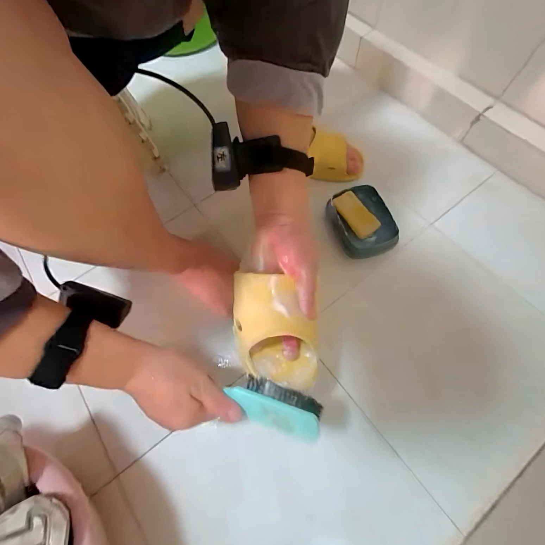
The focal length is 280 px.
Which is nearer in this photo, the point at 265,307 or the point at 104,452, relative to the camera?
the point at 265,307

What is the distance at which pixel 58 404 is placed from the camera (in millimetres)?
415

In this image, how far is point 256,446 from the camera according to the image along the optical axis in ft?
1.503

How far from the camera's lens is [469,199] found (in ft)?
2.083

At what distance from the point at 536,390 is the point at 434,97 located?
25.58 inches

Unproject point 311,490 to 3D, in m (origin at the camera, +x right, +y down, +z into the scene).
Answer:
(0.059, 0.326, 0.412)

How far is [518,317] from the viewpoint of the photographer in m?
0.494

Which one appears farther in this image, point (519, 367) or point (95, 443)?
point (519, 367)

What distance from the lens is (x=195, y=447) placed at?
0.444m

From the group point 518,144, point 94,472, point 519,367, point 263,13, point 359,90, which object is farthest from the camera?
point 359,90

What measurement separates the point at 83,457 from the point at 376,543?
415 millimetres

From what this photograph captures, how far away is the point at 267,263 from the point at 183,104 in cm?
73.0

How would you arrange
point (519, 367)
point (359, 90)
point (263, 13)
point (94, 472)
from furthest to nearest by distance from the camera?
point (359, 90)
point (519, 367)
point (94, 472)
point (263, 13)

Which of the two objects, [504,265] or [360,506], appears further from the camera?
[504,265]

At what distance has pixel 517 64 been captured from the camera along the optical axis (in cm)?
54.7

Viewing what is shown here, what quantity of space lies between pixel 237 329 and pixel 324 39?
312 mm

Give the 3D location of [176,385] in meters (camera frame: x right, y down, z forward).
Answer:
(-0.097, 0.114, 0.279)

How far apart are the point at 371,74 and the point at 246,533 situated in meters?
0.974

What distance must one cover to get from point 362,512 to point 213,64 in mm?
1058

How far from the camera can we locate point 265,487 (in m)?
0.423

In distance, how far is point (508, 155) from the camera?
597 mm

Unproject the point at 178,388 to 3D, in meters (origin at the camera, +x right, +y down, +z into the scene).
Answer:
(-0.095, 0.117, 0.278)

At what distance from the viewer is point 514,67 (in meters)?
0.553
